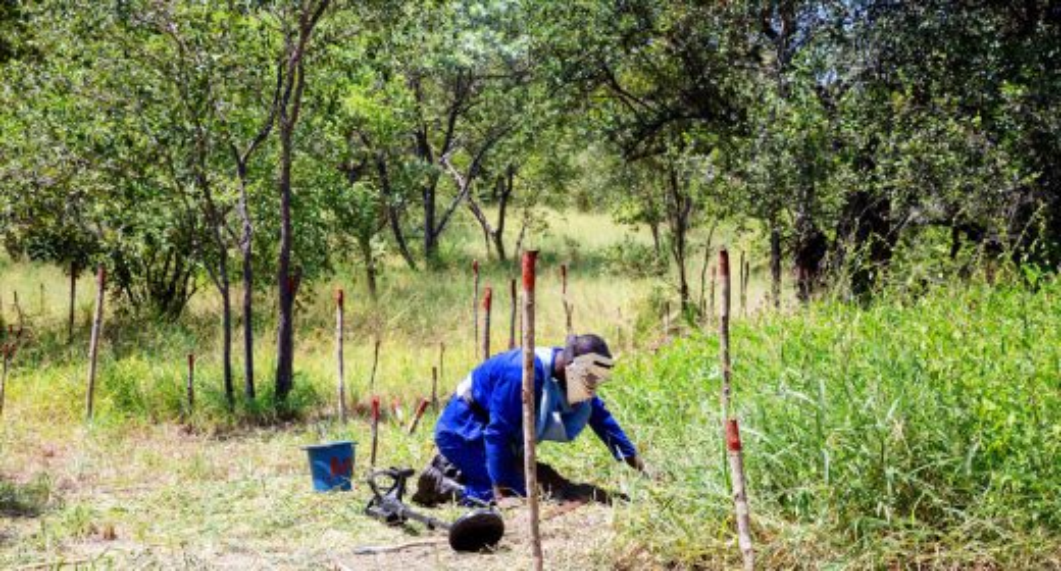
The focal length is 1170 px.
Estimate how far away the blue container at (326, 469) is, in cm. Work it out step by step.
Edges: (303, 449), (354, 449)
Physical size ≈ 29.7 cm
Size in the image = 354 − 303 = 51 px
Distance from the camera = focal length × physical size / size in the image = 1170 × 29.7 / 51 = 681.4 cm
